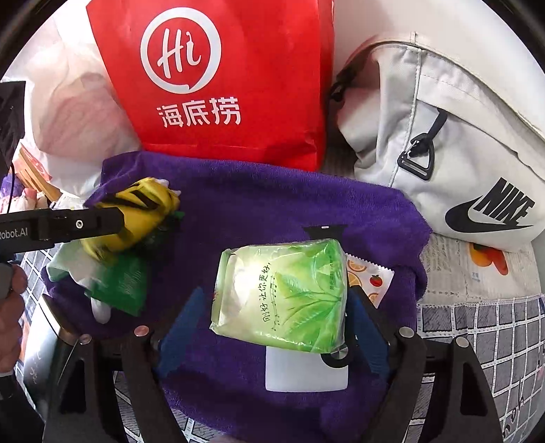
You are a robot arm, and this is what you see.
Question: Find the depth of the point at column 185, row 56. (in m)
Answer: 0.126

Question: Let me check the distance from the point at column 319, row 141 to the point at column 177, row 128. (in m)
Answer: 0.144

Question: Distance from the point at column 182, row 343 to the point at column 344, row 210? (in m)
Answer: 0.159

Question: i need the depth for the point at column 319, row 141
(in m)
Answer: 0.185

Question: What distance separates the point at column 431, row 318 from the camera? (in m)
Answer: 0.132

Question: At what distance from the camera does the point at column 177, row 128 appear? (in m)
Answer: 0.195

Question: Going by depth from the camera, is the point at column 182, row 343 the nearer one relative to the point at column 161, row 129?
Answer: Yep

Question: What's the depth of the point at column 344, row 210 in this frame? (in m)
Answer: 0.181

